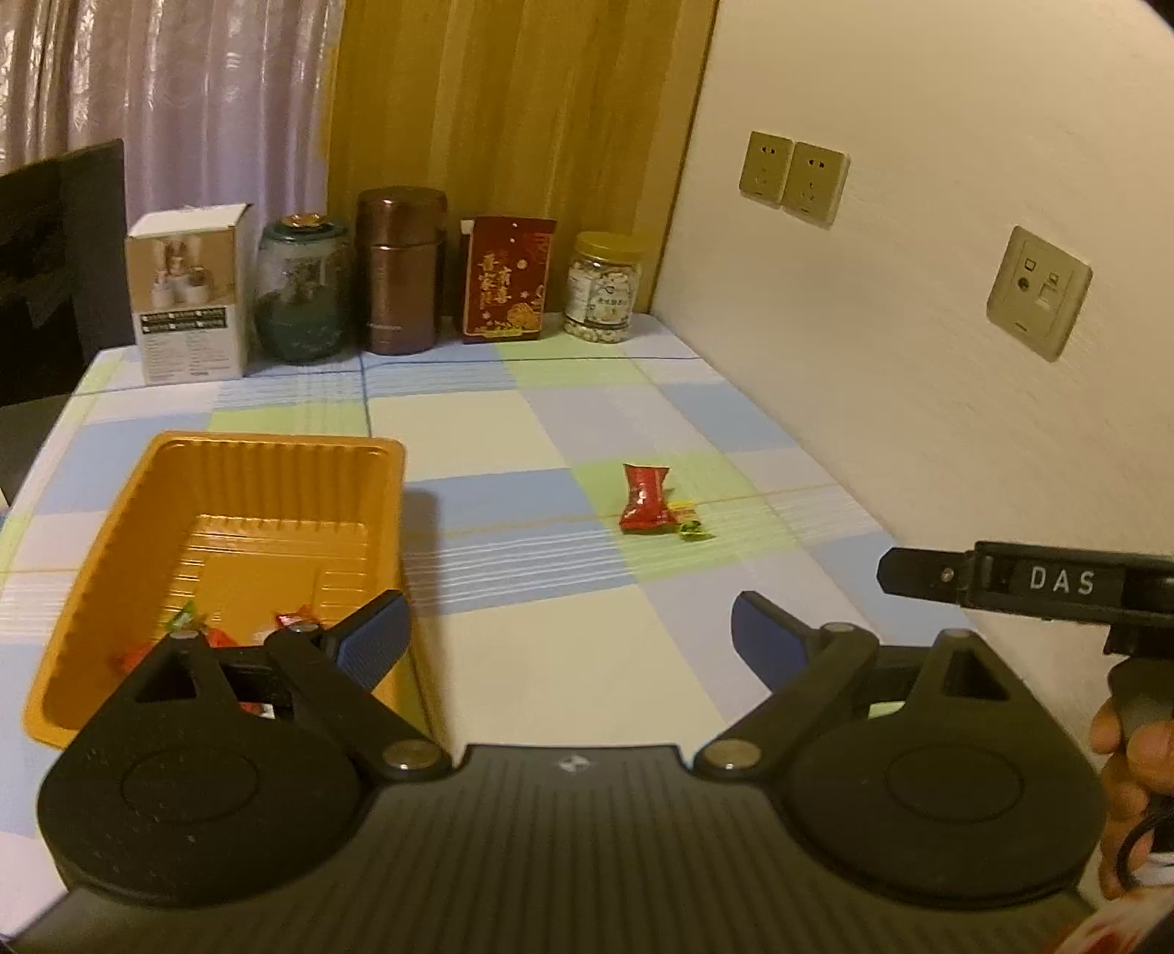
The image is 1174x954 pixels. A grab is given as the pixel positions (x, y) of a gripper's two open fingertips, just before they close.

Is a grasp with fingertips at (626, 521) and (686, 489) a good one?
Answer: No

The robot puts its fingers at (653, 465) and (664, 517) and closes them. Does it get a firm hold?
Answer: No

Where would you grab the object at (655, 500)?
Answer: [[612, 501], [704, 511]]

